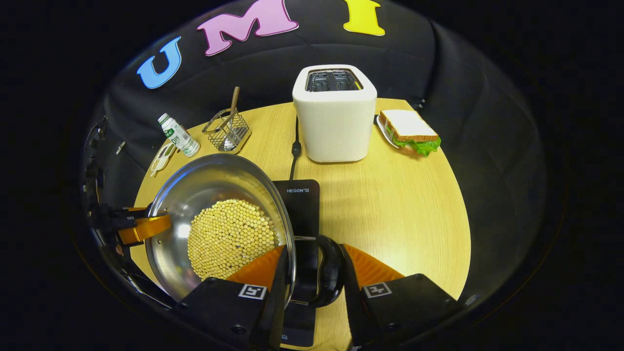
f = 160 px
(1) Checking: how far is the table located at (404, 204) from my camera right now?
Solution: 24.2 cm
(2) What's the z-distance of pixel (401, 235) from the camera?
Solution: 21.4 cm
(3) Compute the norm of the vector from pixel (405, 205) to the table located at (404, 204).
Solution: 0.3 cm
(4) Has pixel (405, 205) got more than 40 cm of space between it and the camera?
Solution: No
